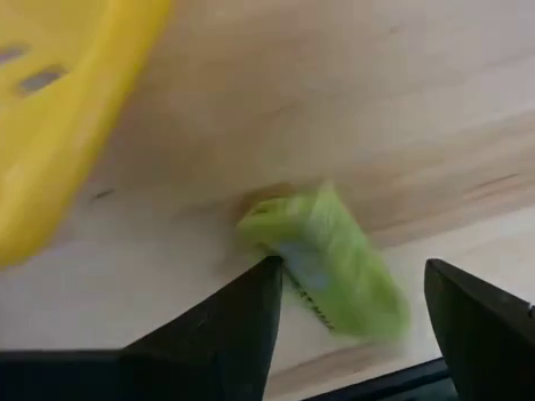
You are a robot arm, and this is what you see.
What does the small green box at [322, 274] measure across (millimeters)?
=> 29 mm
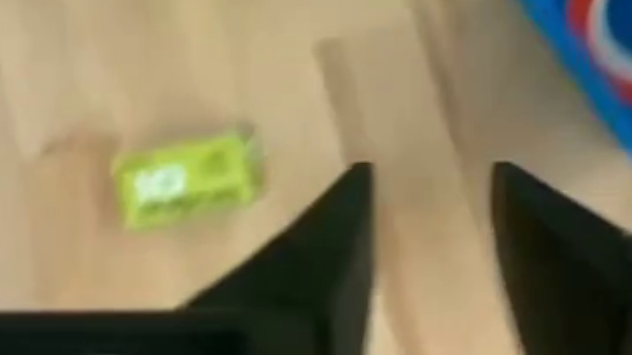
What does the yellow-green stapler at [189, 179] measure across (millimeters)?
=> 27 mm
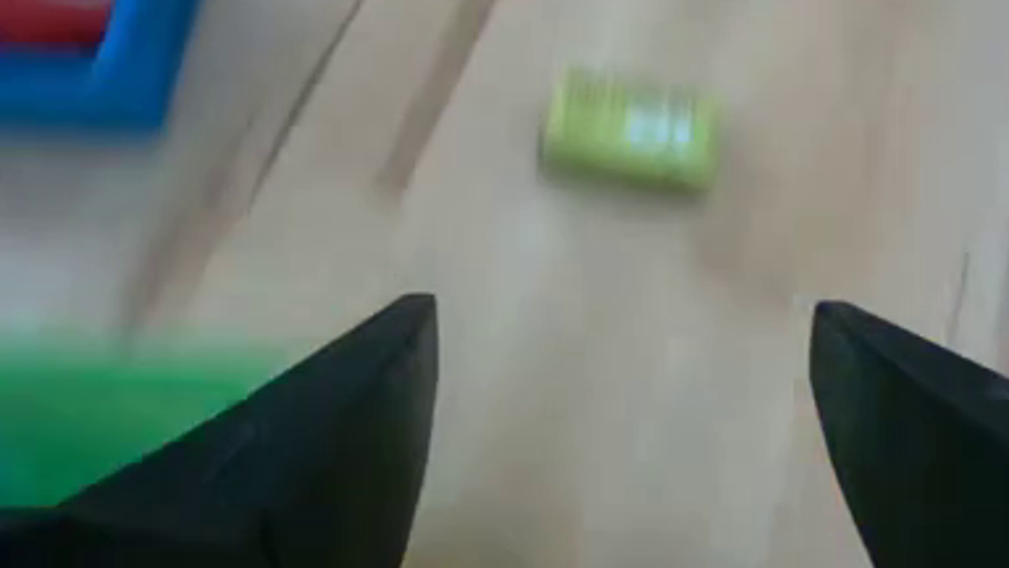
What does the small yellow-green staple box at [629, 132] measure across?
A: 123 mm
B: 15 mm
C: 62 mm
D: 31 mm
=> D
